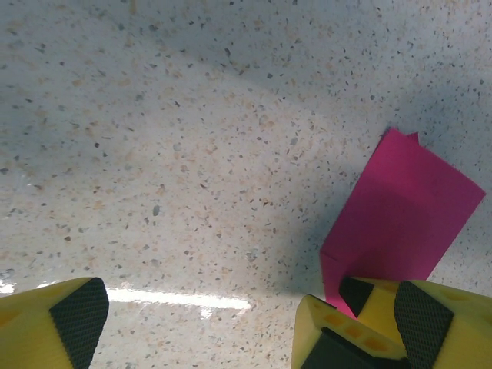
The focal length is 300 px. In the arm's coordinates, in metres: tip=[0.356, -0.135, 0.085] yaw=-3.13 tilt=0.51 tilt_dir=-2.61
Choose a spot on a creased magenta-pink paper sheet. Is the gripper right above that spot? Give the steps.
Creased magenta-pink paper sheet: at (410, 203)
Spot straight below the gripper: (189, 220)
Error right in the image ≈ 0.169 m
Error up in the image ≈ -0.011 m, after correcting for the viewing angle (in raw pixels, the point is above the landing spot)
Image right, in the arm's axes = (cos(yaw), sin(yaw)) = (cos(-3.13), sin(-3.13)) = (-1.000, -0.012)
Image up, in the arm's axes = (-sin(yaw), cos(yaw)) = (0.012, -1.000)
Move = error right × image right + error up × image up = 0.169 × (-1.000, -0.012) + (-0.011) × (0.012, -1.000) = (-0.169, 0.009) m
Goal = tip + move = (0.356, -0.135) + (-0.169, 0.009) = (0.187, -0.126) m
Length of the move = √((-0.169)² + 0.009²) = 0.169 m
Lined up (within 0.02 m)? 0.169 ≥ 0.02, so no
